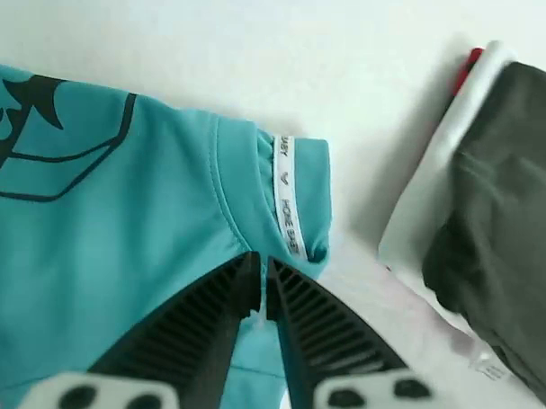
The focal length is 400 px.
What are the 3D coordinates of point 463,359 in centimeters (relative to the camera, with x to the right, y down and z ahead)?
(11.0, 9.0, 23.3)

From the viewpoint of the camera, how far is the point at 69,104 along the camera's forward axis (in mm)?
203

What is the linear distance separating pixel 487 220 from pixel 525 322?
4.7 cm

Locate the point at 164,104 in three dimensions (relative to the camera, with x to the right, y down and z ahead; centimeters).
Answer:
(-5.4, -4.9, 20.2)

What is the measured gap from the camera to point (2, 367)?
18.8 centimetres

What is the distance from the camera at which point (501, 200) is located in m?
0.179

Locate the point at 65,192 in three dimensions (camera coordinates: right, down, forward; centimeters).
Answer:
(-10.1, -0.6, 20.1)

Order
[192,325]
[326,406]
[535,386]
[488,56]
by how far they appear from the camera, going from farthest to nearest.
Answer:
1. [488,56]
2. [535,386]
3. [192,325]
4. [326,406]

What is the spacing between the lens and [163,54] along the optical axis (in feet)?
0.732

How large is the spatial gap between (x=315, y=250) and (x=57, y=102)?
14.8 centimetres

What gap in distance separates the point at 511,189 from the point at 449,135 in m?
0.041

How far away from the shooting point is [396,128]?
0.236m

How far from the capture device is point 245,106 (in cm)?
22.7

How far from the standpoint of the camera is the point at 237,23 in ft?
0.753

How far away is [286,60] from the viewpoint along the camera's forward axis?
23.1 cm

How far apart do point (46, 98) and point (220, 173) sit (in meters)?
0.095

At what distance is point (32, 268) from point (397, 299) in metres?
0.189

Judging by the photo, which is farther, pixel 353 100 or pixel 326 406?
pixel 353 100

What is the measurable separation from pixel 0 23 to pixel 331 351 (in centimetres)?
23.6

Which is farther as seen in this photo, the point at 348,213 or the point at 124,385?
the point at 348,213

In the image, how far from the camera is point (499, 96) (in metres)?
0.209

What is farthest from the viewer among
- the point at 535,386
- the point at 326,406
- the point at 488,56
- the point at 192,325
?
the point at 488,56

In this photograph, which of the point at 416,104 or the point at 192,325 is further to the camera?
the point at 416,104
